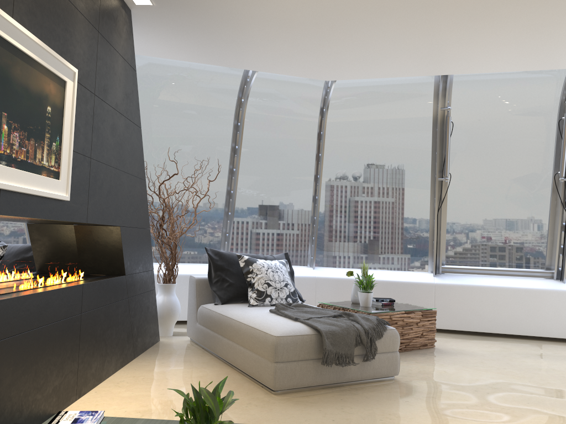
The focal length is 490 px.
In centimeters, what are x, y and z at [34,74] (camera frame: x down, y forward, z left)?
(-72, 254, 129)

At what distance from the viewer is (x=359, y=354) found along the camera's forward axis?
12.5ft

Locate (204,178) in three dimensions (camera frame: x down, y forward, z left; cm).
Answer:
(-44, 646, 103)

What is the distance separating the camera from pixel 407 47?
4.48 m

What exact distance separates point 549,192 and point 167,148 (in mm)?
4852

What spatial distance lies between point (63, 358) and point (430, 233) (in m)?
4.96

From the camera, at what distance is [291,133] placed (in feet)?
21.8

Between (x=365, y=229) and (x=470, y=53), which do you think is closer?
(x=470, y=53)

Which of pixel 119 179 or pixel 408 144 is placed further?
pixel 408 144

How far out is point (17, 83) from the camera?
240 cm

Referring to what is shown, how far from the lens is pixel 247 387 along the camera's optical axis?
362cm

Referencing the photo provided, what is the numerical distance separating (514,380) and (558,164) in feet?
10.4

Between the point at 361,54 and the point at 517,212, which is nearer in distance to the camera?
the point at 361,54

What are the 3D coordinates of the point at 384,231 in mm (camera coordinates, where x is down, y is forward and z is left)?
(265, 6823, -1412)

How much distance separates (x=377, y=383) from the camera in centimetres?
384

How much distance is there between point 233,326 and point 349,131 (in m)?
3.51

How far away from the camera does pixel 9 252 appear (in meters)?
3.03

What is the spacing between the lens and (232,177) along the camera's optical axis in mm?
6481

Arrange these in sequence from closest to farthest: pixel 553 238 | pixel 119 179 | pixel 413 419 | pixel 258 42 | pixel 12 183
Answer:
pixel 12 183, pixel 413 419, pixel 119 179, pixel 258 42, pixel 553 238

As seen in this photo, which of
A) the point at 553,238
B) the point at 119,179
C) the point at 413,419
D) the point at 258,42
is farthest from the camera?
the point at 553,238

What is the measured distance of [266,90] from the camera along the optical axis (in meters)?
6.27

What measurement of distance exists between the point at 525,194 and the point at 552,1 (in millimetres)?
3188

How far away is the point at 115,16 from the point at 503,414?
389cm
